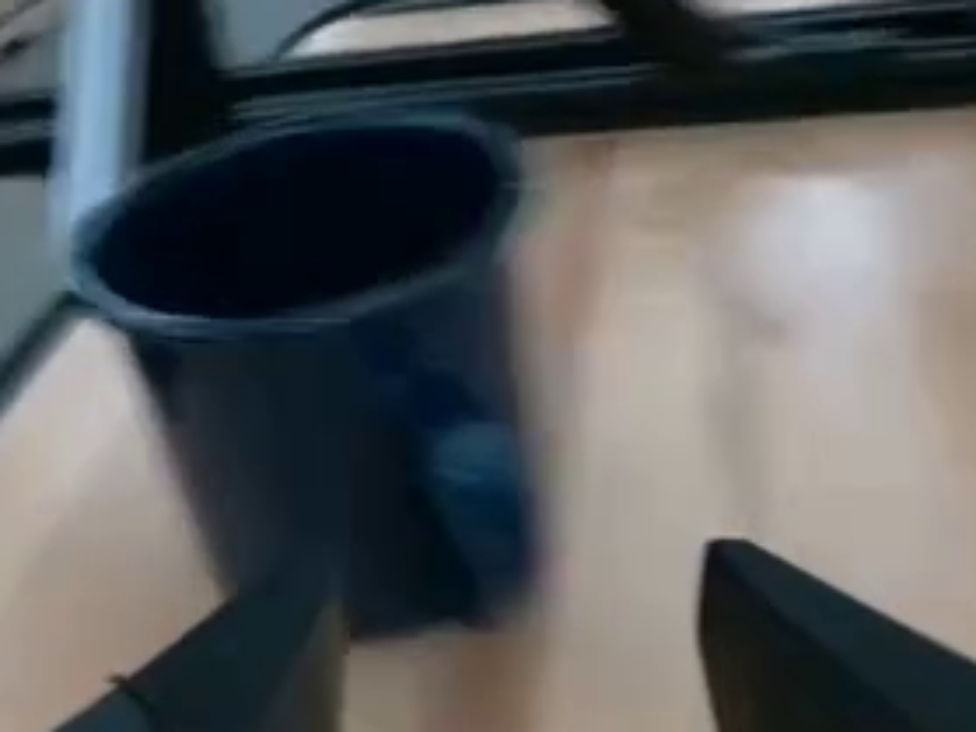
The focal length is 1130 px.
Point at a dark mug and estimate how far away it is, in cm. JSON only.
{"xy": [292, 271], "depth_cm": 27.9}
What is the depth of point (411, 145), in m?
0.263
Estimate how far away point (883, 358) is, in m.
0.305
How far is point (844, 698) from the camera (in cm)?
7.6
